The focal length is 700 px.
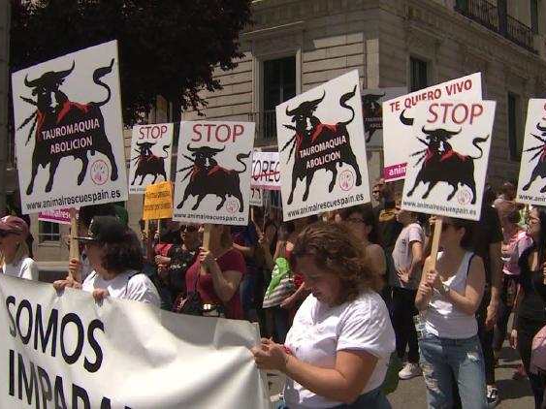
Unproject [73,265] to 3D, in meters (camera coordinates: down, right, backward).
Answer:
(0.35, -1.15, -4.06)

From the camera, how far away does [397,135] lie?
261 inches

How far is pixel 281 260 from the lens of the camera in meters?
6.14

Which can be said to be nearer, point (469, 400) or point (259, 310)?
point (469, 400)

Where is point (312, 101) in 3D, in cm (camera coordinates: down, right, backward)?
(-77, 30, -523)

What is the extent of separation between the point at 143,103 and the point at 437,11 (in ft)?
31.8

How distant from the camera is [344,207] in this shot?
4980 millimetres

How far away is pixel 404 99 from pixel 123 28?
35.4 ft

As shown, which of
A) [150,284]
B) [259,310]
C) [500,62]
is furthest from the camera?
[500,62]

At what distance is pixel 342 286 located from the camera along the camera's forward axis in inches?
107

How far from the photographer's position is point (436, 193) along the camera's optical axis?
4.20 m

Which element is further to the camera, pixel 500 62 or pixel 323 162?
pixel 500 62

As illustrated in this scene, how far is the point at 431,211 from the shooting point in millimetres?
4139

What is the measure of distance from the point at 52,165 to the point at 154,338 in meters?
1.73

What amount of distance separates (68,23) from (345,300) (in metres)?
15.0

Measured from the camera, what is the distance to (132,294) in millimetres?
3525

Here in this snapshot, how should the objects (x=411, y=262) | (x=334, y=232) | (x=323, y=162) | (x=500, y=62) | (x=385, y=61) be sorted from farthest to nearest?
(x=500, y=62), (x=385, y=61), (x=411, y=262), (x=323, y=162), (x=334, y=232)

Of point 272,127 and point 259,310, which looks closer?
point 259,310

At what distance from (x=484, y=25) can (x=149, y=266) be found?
20.1 metres

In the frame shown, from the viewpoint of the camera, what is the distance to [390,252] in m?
6.86

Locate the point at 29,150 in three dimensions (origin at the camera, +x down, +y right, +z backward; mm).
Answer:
(-332, -1499, -4369)

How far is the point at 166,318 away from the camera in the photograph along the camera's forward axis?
2947mm

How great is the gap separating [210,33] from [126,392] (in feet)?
47.8
